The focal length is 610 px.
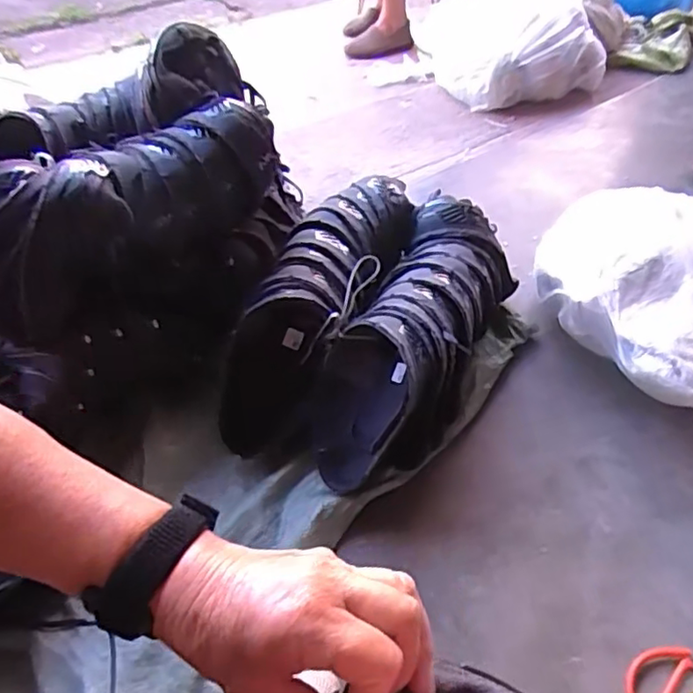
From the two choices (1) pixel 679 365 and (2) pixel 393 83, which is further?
(2) pixel 393 83

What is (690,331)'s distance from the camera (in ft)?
2.614

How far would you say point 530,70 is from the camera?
1.541m

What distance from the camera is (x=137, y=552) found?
0.303 metres

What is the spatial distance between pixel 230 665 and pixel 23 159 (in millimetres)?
721

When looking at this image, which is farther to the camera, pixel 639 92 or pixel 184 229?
pixel 639 92

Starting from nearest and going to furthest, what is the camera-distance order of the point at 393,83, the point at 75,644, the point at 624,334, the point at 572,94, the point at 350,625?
the point at 350,625 < the point at 75,644 < the point at 624,334 < the point at 572,94 < the point at 393,83

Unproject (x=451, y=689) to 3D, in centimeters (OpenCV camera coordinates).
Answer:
(5.4, 17.5, 30.8)

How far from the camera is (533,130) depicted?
1.548 m

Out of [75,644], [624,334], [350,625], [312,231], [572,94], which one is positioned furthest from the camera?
[572,94]

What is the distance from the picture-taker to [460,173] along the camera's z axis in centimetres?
137.3

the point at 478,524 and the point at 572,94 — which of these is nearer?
the point at 478,524

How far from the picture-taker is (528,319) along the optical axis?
1.031 m

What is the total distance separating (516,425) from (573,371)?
0.510 feet

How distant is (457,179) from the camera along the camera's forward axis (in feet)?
4.420

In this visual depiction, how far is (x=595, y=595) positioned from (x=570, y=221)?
2.068ft

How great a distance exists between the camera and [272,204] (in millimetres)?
965

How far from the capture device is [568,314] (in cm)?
93.7

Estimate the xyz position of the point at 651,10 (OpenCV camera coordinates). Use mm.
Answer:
(1052, -1160, 2011)

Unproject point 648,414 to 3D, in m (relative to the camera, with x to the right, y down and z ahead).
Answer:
(0.490, 0.110, 0.944)

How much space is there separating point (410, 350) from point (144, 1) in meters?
1.977

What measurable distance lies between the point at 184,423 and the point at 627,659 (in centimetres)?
63.2

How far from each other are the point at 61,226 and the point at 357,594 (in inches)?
24.86
